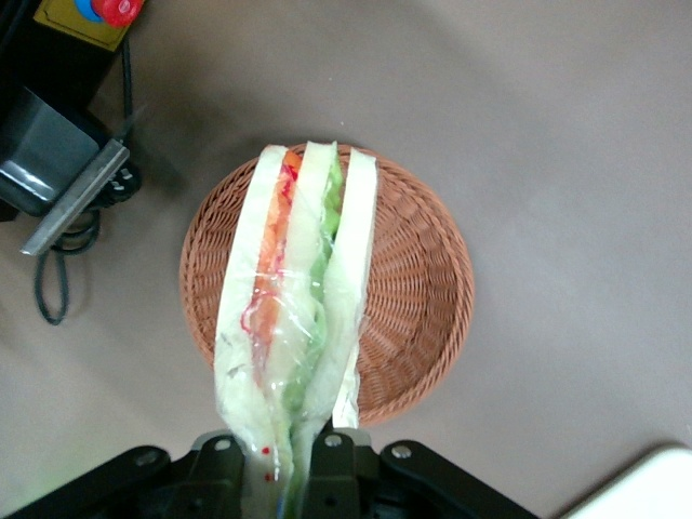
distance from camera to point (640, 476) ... 472 mm
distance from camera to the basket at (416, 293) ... 443 mm
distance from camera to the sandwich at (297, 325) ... 127 mm
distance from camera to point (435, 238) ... 398 mm
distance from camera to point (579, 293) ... 437 mm
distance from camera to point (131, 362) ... 522 mm
